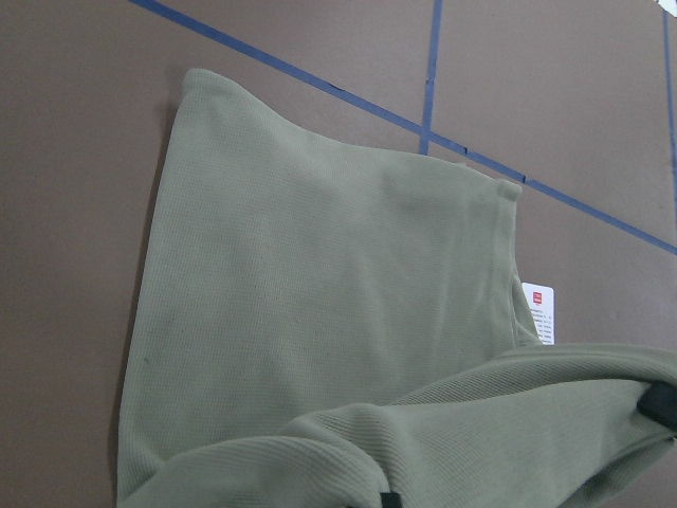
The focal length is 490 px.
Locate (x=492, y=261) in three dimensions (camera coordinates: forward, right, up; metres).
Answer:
(0.460, 0.143, -0.005)

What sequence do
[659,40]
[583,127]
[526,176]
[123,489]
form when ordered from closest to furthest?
[123,489]
[526,176]
[583,127]
[659,40]

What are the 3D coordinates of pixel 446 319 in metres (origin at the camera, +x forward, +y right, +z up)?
(0.424, 0.093, -0.054)

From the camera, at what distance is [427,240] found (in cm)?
43.4

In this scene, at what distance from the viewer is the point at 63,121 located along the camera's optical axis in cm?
32.1

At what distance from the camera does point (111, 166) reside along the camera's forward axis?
12.92 inches

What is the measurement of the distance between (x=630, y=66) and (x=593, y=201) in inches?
9.59

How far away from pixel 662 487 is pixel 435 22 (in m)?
0.53

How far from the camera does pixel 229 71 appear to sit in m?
0.38

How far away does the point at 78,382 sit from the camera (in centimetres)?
29.2

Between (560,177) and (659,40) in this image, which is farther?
(659,40)

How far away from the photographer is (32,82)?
31.7 centimetres

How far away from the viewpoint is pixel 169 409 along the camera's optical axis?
1.012ft

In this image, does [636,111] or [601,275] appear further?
[636,111]

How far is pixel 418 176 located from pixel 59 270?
29.2 centimetres

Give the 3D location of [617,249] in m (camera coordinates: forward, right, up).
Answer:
(0.559, 0.316, 0.009)

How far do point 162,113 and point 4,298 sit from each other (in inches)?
6.26

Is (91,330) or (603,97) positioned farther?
(603,97)

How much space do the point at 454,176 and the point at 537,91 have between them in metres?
0.19

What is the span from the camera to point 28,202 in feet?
0.99

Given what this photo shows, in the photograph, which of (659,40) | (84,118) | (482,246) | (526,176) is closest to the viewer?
(84,118)

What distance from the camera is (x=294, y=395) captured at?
0.34m

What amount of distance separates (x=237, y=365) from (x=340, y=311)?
0.293 feet
